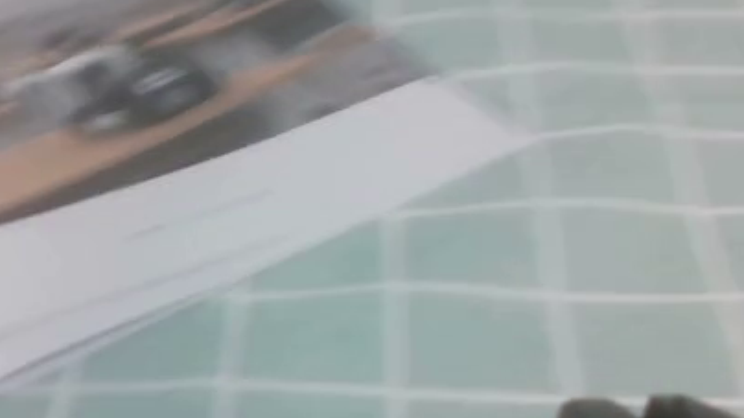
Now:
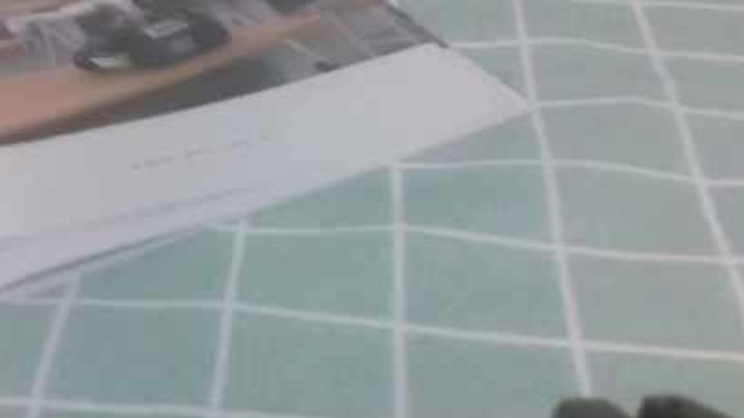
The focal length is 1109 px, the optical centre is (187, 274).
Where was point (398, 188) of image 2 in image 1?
[392, 242]
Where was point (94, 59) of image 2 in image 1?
[90, 120]
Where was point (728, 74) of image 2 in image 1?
[728, 89]
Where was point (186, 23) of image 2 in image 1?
[182, 71]
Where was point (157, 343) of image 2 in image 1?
out of view
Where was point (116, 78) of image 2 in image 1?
[112, 139]
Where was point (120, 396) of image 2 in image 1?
out of view
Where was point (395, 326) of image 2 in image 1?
[390, 394]
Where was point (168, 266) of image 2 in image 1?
[163, 342]
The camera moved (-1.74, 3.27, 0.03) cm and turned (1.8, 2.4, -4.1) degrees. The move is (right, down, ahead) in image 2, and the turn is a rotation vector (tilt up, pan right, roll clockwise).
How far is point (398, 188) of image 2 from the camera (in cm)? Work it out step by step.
In image 1: (392, 242)
Lens distortion: small
With the camera's turn undone = (392, 242) rotated by (-1.8, -2.4, 4.1) degrees = (345, 290)
Disparity in y = 290 - 188 = 102 px
Pixels from centre = 290 - 274 = 16 px
Depth = (focal length × move down - pixels from centre × move ahead) / disparity = (1109 × 3.27 - 16 × 0.03) / 102 = (3626.43 - 0.48) / 102 = 3625.95 / 102 = 35.5 cm
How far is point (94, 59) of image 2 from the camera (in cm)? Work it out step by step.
In image 1: (90, 120)
Lens distortion: small
With the camera's turn undone = (90, 120) rotated by (-1.8, -2.4, 4.1) degrees = (54, 147)
Disparity in y = 147 - 59 = 88 px
Pixels from centre = 147 - 274 = -127 px
Depth = (focal length × move down - pixels from centre × move ahead) / disparity = (1109 × 3.27 - (-127) × 0.03) / 88 = (3626.43 - (-3.81)) / 88 = 3630.24 / 88 = 41.3 cm
